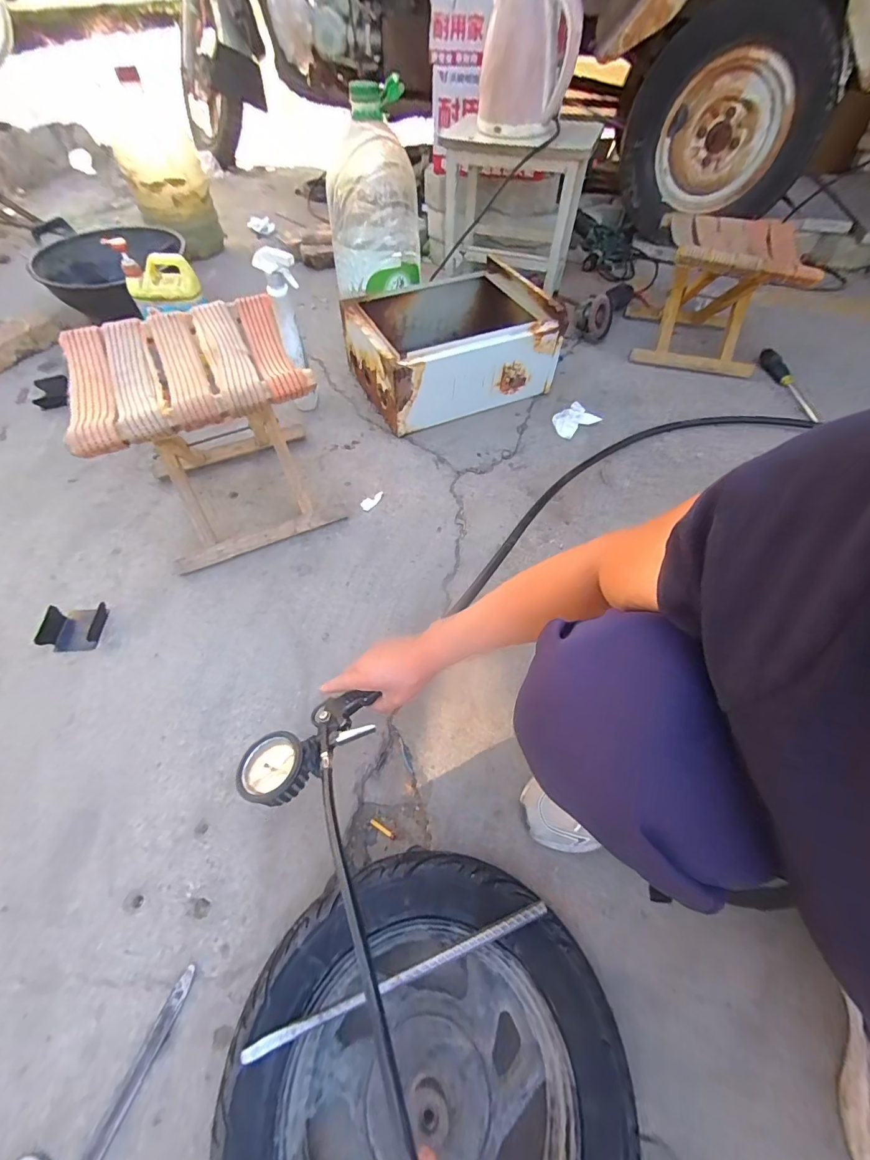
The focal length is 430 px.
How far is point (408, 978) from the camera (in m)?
0.413
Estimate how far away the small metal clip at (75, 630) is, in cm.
66.8
